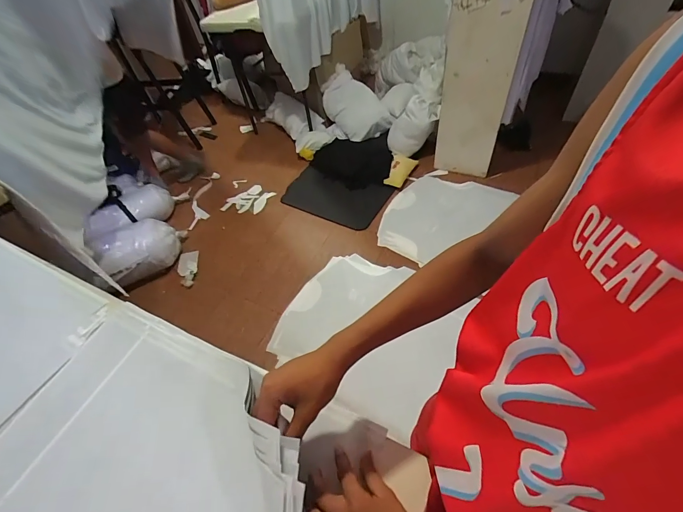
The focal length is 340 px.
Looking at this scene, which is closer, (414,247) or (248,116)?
(414,247)

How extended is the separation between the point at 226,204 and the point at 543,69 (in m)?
2.073

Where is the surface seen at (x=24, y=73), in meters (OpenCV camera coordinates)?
(-1.057, -0.609, 1.129)

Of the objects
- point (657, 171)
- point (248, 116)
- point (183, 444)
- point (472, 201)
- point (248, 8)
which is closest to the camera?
point (657, 171)

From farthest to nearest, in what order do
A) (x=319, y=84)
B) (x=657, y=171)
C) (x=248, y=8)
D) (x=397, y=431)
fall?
(x=319, y=84)
(x=248, y=8)
(x=397, y=431)
(x=657, y=171)

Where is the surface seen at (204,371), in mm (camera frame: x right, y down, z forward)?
(-217, 182, 536)

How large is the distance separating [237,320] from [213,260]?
1.445ft

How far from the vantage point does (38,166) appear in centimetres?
113.3

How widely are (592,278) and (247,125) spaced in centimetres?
274.1

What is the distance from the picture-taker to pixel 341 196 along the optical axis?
6.341 ft

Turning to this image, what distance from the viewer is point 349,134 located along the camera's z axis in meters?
2.261

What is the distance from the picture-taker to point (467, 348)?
0.353 metres

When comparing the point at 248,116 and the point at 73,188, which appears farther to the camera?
the point at 248,116

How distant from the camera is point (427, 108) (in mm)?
1920

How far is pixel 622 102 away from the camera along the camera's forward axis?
0.195 metres

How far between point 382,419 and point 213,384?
847 millimetres

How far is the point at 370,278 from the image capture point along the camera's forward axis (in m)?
1.586

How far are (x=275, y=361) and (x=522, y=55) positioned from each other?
1.663 m

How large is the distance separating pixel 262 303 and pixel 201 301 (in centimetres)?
30.1

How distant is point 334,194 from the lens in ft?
6.355

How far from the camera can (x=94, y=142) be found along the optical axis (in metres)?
1.453

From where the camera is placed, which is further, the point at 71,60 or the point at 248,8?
the point at 248,8

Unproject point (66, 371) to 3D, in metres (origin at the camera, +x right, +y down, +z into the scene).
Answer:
(-0.458, 0.192, 0.564)
